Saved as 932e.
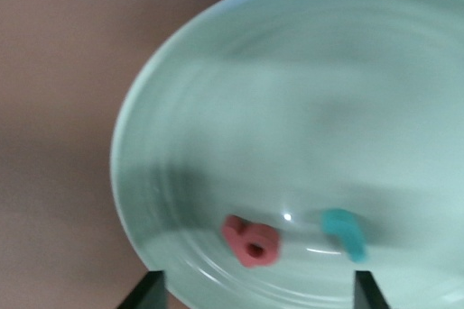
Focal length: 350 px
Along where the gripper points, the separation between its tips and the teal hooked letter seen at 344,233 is 0.3in.
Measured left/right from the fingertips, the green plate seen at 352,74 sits 1.5in right.
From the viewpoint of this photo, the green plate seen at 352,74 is 5.3in away.
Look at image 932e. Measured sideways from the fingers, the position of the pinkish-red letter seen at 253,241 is 0.2in left.
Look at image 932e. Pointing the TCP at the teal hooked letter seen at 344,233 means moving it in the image up.
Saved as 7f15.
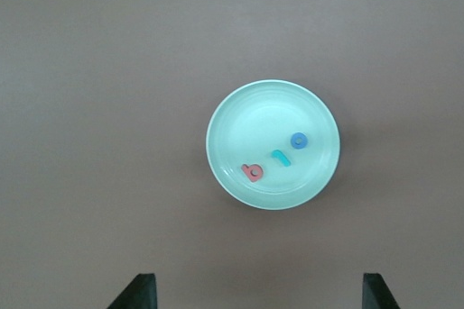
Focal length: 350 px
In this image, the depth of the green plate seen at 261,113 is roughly 20.8in.
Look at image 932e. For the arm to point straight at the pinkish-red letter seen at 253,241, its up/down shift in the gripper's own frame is 0.5in up.
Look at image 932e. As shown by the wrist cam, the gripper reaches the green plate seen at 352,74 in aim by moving up.
